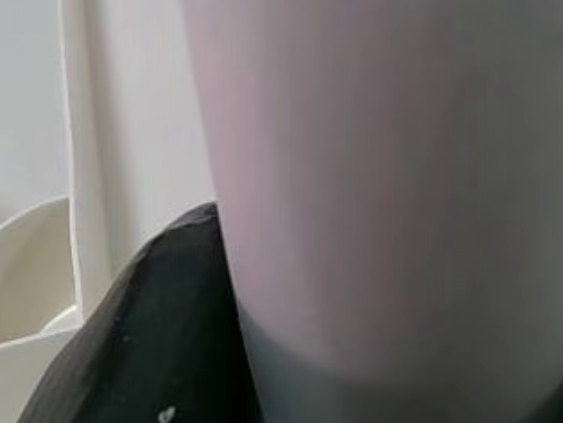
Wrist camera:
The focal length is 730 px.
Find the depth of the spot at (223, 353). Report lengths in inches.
2.6 in
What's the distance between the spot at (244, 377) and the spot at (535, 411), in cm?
2.7 cm
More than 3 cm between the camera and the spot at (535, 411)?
yes
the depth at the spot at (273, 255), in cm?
5.7 cm
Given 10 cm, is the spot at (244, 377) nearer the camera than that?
yes
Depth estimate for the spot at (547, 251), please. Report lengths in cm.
5.2 cm
